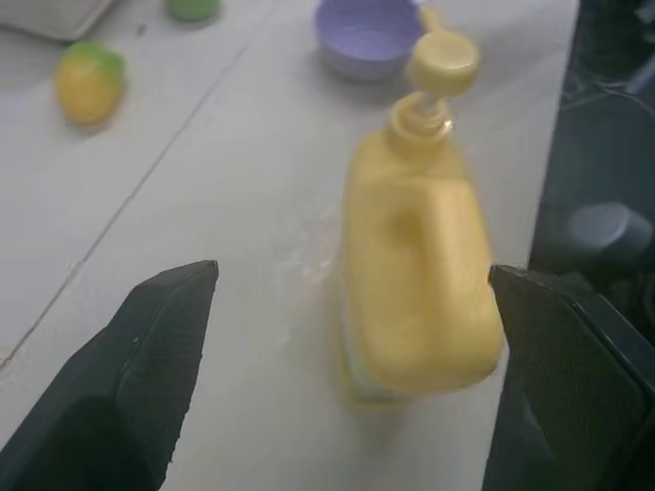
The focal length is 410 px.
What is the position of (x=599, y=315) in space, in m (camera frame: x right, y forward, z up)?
(0.047, 0.069, -0.012)

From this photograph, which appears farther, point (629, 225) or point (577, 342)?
point (629, 225)

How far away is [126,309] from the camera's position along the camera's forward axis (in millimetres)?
70

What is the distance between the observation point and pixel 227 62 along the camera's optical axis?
0.472m

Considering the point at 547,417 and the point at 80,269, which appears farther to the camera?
the point at 80,269

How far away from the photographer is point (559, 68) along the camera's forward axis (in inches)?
18.48

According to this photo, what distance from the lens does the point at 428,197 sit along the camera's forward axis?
170 mm

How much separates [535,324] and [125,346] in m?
0.076

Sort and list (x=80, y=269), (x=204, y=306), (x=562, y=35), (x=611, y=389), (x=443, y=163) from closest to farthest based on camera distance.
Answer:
(x=611, y=389) → (x=204, y=306) → (x=443, y=163) → (x=80, y=269) → (x=562, y=35)

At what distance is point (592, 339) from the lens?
0.216 feet

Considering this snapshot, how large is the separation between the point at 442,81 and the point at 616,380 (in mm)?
126

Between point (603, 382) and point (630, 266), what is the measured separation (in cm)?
47.9

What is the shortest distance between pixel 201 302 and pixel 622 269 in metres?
0.513

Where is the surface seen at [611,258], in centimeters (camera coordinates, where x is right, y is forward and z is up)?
(33.1, 46.4, -1.3)

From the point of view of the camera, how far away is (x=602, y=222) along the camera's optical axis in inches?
17.95

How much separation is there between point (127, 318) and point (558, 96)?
51.9 centimetres

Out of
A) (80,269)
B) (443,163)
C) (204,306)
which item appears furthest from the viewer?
(80,269)

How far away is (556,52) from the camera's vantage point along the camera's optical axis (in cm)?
48.2

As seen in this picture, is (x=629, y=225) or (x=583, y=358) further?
(x=629, y=225)

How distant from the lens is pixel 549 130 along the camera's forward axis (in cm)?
43.3

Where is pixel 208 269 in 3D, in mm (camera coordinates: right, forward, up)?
(-28, 96, -5)

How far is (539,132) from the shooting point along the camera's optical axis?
0.432 meters
